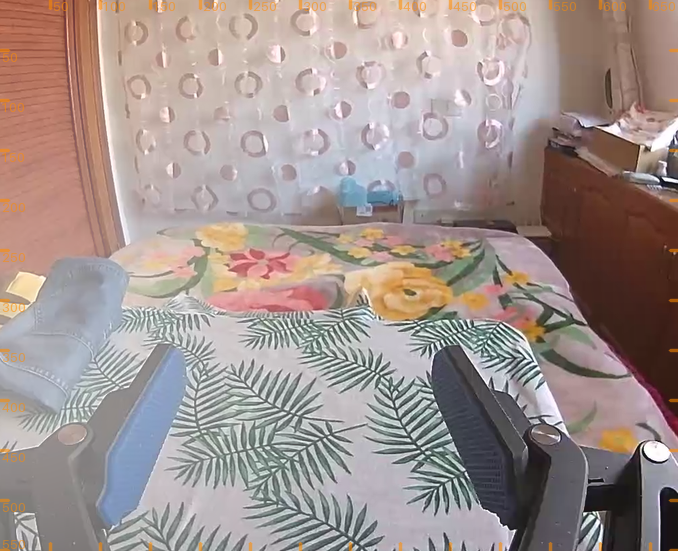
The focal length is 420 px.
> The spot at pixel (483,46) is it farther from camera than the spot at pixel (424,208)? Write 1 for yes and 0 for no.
0
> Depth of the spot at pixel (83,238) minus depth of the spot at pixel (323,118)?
-0.70 m.
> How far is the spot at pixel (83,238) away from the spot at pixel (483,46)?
Close to 1.77 m.
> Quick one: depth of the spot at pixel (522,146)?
1.79 m.
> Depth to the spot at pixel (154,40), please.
1.60 m from the camera.
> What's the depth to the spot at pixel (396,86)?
Looks like 1.69 m.
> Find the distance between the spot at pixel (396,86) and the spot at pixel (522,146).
Approximately 0.67 m.
